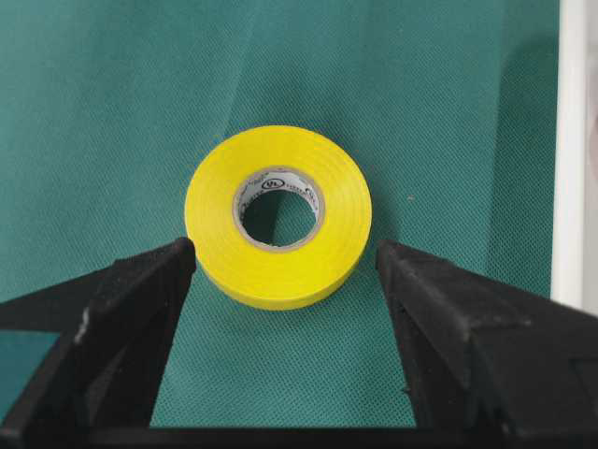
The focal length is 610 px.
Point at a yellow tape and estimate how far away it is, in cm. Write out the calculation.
Position in the image: (268, 158)
Endpoints: (185, 218), (370, 218)
Size in pixels = 370 − 185 = 185 px
True size ≈ 7.3 cm
Distance = focal length × true size / size in pixels = 610 × 7.3 / 185 = 24.1 cm
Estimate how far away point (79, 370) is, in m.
0.089
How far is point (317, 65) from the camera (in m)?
0.287
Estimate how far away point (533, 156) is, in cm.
27.2
